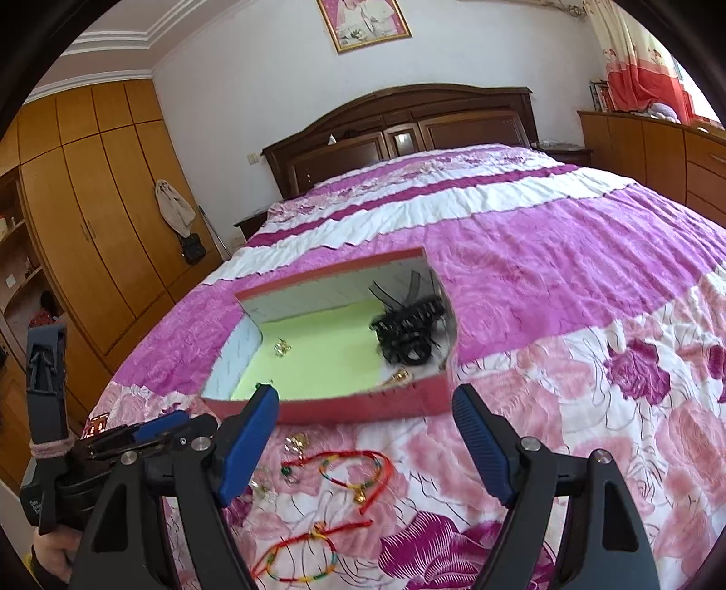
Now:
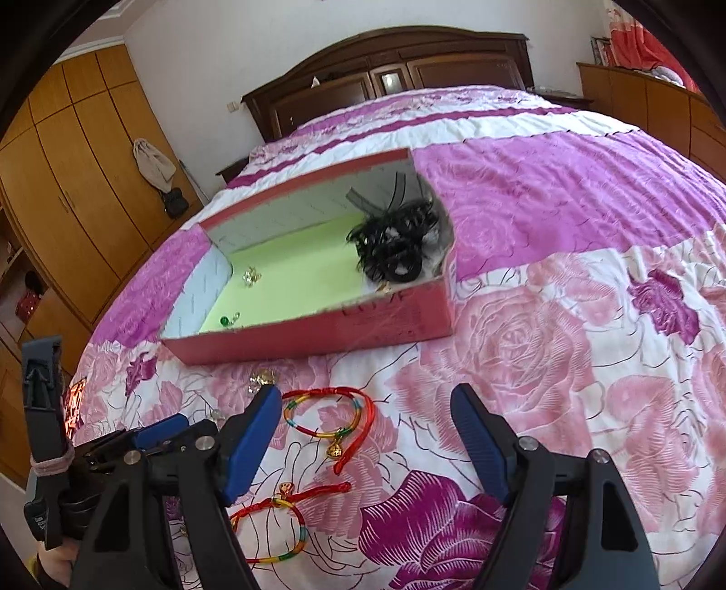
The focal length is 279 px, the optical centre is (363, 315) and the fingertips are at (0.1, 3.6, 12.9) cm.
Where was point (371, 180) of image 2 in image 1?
[391, 273]
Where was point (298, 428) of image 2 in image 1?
[331, 480]
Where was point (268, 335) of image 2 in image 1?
[305, 408]
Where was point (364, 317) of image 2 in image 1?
[385, 399]
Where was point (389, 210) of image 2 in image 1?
[405, 304]
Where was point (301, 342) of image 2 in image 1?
[333, 415]
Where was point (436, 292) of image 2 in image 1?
[442, 382]
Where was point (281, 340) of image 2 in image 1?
[316, 413]
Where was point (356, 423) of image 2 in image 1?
[377, 478]
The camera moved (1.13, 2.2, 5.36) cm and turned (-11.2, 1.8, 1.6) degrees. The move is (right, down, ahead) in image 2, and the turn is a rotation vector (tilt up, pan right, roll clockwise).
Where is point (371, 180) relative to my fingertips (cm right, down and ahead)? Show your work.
In image 1: (391, 273)
Lens distortion: too large to triangulate
Estimated depth ≈ 25.2 cm
Right of the camera ≈ 0.8 cm
Down from the camera ≈ -13.3 cm
From the fingertips = (right, down, depth) - fingertips = (0.8, -13.3, 25.2) - (0.1, 3.6, 12.9) = (0.7, -16.9, 12.3) cm
Between the fingers? no
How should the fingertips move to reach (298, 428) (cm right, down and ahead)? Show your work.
In image 1: (331, 480)
Lens distortion: significant, but it mostly cancels in the depth
Without the rotation = (331, 480) rotated by (11.2, -1.8, -1.6) degrees = (329, 415)
Shift in x = 329 - 298 = 31 px
Pixels from centre = 329 - 363 = -34 px
Depth = (focal length * move right - pixels from centre * move ahead) / shift = (279 * 1.13 - (-34) * 5.36) / 31 = (315.27 - (-182.24)) / 31 = 497.51 / 31 = 16.0 cm
Right of the camera ≈ -4.1 cm
Down from the camera ≈ 7.0 cm
From the fingertips = (right, down, depth) - fingertips = (-4.1, 7.0, 16.0) - (0.1, 3.6, 12.9) = (-4.2, 3.4, 3.1) cm
Between the fingers? no
